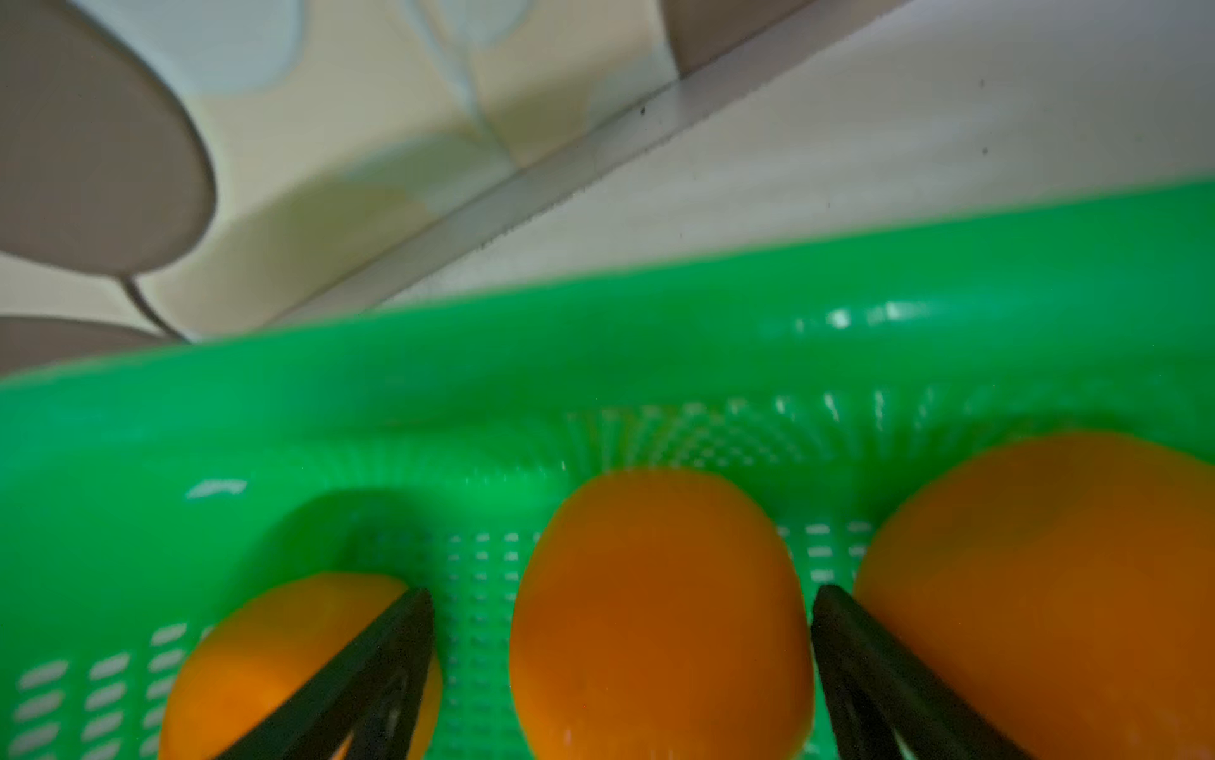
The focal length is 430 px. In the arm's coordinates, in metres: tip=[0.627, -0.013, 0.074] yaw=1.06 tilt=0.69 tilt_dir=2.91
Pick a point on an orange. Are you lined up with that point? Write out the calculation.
Orange: pixel (657, 632)
Spot straight below the gripper: (620, 615)
Error right in the picture ≈ 0.009 m
Error up in the picture ≈ 0.000 m
Picture right, in the arm's axes = (cos(yaw), sin(yaw)) = (cos(1.06), sin(1.06)) = (0.489, 0.872)
Picture up, in the arm's axes = (-sin(yaw), cos(yaw)) = (-0.872, 0.489)
Move = error right * picture right + error up * picture up = 0.009 * (0.489, 0.872) + 0.000 * (-0.872, 0.489) = (0.004, 0.008) m
Goal = tip + move = (0.627, -0.013) + (0.004, 0.008) = (0.631, -0.005) m
Length of the move = sqrt(0.004^2 + 0.008^2) = 0.009 m
Lined up (within 0.02 m)? 0.009 < 0.02, so yes
